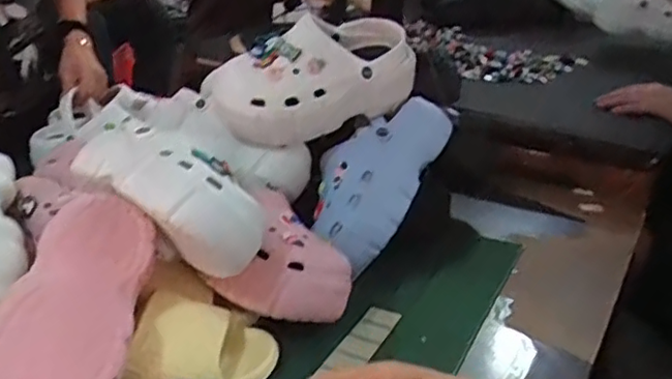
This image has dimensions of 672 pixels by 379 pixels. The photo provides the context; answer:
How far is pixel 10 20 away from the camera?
1.063 meters

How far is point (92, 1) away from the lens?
262.5cm

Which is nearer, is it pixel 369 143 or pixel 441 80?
pixel 369 143

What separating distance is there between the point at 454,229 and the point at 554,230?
18.3cm

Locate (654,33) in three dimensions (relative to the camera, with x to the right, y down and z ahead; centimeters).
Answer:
(77.9, -38.0, 159.8)

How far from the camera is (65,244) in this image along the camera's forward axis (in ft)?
1.933

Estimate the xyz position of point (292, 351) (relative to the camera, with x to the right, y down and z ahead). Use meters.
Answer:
(-0.046, 0.170, 0.686)

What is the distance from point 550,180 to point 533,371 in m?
0.611

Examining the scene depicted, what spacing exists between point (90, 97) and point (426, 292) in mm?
682

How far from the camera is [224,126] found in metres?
0.794

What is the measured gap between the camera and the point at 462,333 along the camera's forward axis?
88.0 centimetres

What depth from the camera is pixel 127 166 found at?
0.671 m

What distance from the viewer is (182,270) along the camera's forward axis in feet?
2.473

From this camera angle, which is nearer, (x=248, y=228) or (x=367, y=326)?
(x=248, y=228)

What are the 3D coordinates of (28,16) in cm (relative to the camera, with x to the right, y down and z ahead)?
(-51.0, -28.7, 108.5)

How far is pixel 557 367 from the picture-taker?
702 millimetres

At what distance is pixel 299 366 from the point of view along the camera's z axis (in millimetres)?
685

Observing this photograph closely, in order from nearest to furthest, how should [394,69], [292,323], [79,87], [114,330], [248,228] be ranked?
[114,330] < [248,228] < [292,323] < [394,69] < [79,87]

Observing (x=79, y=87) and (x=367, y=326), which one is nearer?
(x=367, y=326)

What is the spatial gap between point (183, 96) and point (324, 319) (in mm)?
380

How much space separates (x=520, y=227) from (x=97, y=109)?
762mm

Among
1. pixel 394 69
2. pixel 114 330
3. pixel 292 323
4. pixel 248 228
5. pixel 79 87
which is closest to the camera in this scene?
pixel 114 330

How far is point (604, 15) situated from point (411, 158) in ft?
3.961
